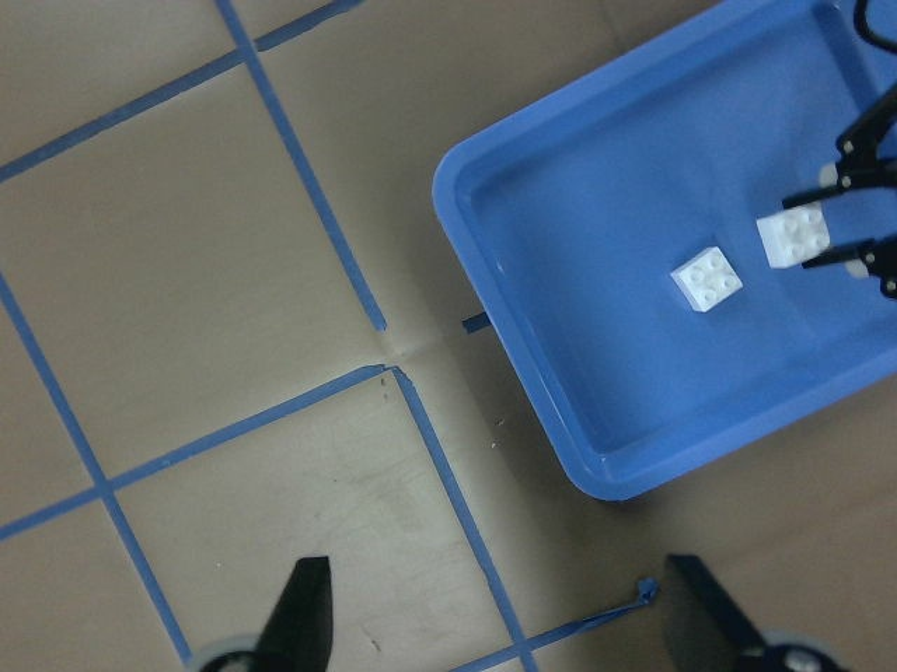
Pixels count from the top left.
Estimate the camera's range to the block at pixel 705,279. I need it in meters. Approximately 0.454 m.
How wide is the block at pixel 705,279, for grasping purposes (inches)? About 1.4 in across.
